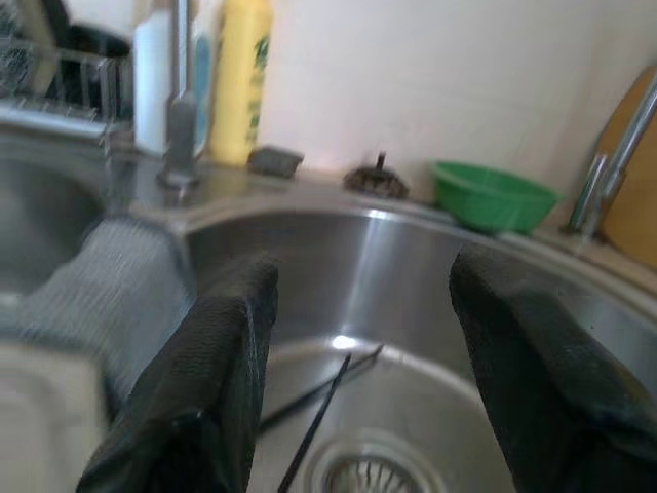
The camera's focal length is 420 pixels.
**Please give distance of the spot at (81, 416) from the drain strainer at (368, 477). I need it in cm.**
29.5 cm.

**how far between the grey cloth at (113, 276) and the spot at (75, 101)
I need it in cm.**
26.5 cm.

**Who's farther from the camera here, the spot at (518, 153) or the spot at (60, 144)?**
The spot at (518, 153).

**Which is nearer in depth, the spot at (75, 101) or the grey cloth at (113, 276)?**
The grey cloth at (113, 276).

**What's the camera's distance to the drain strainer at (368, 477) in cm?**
36.8 cm.

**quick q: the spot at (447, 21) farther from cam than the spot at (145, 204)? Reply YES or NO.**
YES.

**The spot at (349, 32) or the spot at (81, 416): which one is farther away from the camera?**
The spot at (349, 32).

